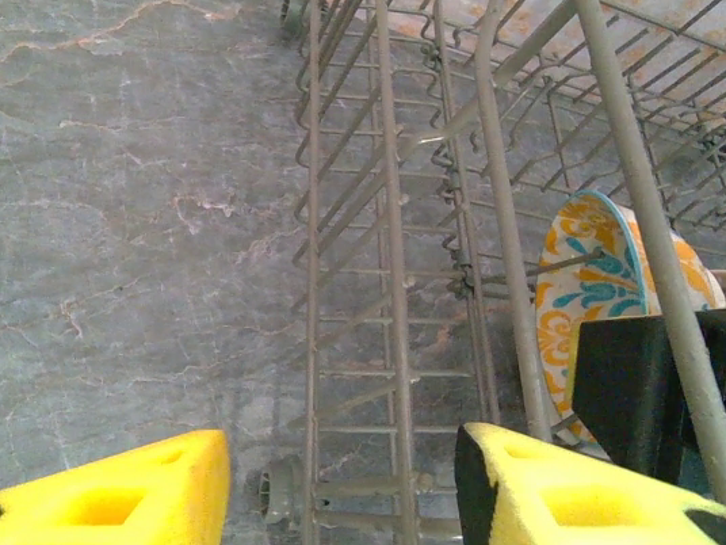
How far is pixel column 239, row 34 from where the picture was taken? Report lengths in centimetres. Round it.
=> ~39 cm.
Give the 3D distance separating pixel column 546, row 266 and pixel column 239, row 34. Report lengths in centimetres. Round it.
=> ~28 cm.
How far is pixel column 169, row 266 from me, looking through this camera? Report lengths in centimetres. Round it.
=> ~30 cm.
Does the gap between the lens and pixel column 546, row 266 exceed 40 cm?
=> No.
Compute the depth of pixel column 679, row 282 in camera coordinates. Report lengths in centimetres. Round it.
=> ~9 cm.
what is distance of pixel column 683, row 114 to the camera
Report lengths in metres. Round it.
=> ~0.57 m.
